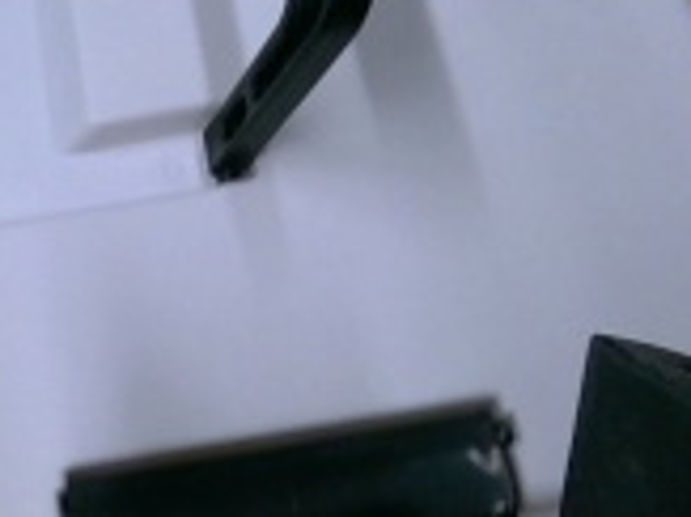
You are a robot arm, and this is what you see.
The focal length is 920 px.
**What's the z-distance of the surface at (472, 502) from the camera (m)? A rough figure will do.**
0.14 meters

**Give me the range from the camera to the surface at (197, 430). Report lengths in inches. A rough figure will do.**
6 inches

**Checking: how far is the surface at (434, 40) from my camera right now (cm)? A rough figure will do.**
17 centimeters

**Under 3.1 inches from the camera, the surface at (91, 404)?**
no

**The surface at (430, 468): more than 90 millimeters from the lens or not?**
yes

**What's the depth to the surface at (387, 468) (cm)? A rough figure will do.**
14 centimeters

